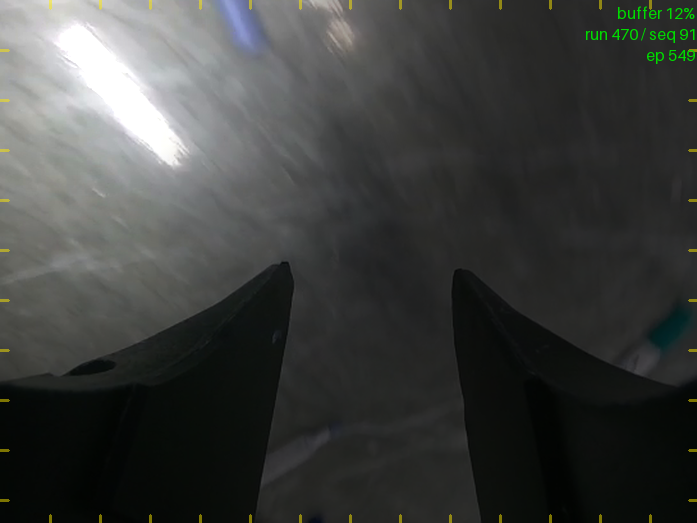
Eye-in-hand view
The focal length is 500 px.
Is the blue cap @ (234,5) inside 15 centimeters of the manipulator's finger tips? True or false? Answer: true
